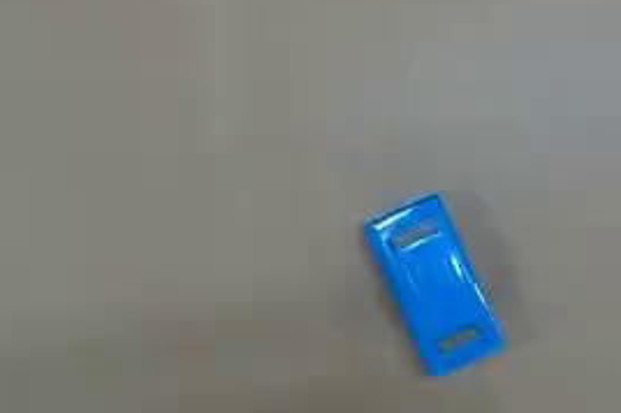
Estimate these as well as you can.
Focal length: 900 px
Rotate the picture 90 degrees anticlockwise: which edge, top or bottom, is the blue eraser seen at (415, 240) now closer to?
Top.
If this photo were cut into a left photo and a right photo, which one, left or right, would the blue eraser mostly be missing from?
Left.
